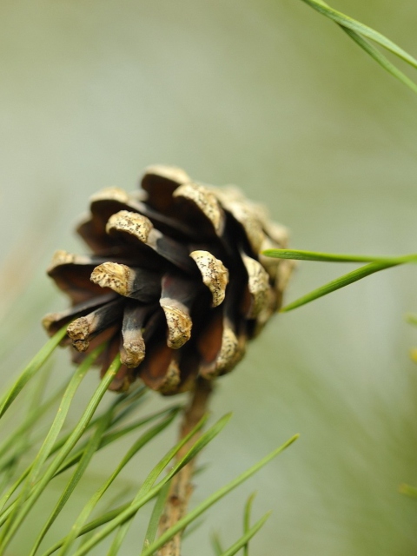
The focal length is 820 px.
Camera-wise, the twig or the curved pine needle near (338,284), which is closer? That's the curved pine needle.
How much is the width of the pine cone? Just about 35 mm.
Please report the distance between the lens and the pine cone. 133 mm.
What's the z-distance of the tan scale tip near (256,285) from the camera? 130 mm or so.
